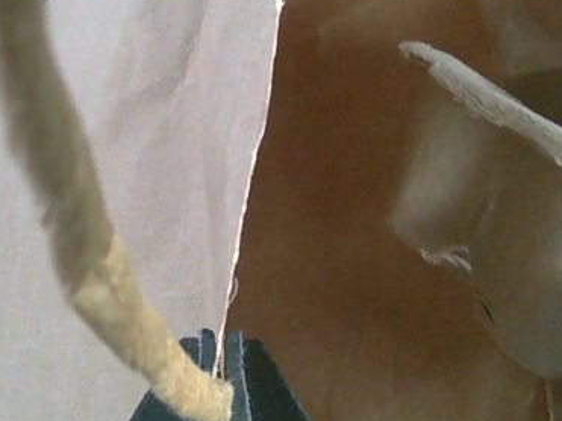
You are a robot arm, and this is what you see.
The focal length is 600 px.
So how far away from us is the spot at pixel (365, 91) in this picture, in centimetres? About 17.0 centimetres.
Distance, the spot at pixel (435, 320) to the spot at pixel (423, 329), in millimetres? About 5 millimetres.
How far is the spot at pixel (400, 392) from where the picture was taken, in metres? About 0.182 metres.
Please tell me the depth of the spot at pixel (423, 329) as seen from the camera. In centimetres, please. About 18.6 centimetres.
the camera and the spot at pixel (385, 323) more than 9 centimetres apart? Yep.
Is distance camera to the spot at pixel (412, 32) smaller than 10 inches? Yep.
